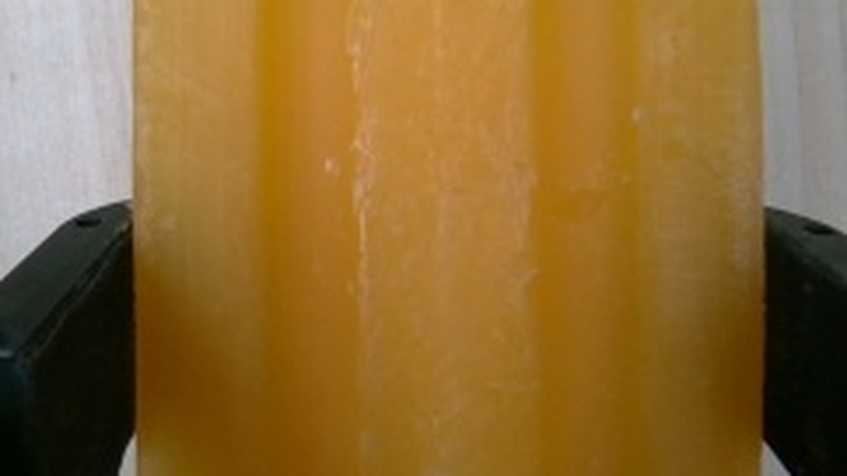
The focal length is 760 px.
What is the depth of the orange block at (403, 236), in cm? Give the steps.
Actual size: about 6.5 cm
Edge pixels: (134, 236), (761, 236)
Size in the image = 761 - 134 = 627 px
Distance = focal length * actual size / size in the image = 760 * 6.5 / 627 = 7.9 cm
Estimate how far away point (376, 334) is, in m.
0.077
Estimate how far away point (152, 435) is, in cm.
7.9
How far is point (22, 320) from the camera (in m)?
0.068
